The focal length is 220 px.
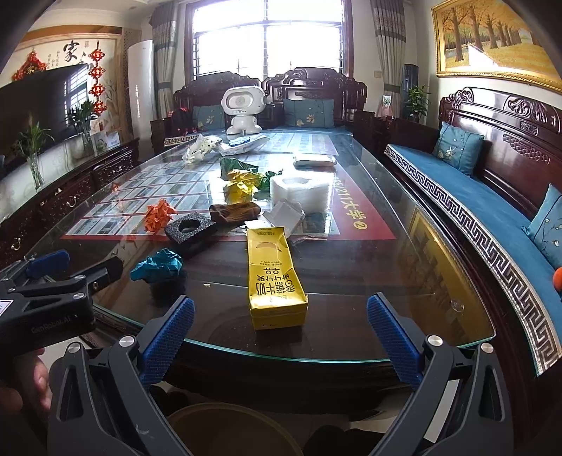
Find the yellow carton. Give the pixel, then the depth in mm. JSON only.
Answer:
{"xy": [274, 277], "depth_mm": 204}

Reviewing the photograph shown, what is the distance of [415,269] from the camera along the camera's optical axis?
9.93 inches

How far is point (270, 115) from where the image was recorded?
170.0 centimetres

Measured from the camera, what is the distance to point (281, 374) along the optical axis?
0.552 ft

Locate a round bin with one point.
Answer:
(224, 430)

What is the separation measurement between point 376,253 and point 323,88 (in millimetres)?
2213

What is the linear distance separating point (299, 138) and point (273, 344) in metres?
1.018

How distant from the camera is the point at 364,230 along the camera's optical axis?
0.331 m

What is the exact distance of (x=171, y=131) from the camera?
6.000 ft

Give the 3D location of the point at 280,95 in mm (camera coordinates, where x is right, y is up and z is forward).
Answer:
(-1, 1509, 1970)

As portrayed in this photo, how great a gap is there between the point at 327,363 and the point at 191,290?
0.168 m

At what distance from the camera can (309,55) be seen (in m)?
1.781

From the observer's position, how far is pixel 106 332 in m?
0.189

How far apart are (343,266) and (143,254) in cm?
28.9

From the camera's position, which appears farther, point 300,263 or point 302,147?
point 302,147

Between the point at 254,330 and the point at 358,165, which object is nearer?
the point at 254,330

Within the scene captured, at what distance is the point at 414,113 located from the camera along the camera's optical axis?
1.523 metres

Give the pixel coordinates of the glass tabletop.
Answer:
(404, 311)

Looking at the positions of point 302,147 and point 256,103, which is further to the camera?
point 256,103

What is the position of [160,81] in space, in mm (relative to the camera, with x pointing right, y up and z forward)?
(-1460, 1878, 1829)
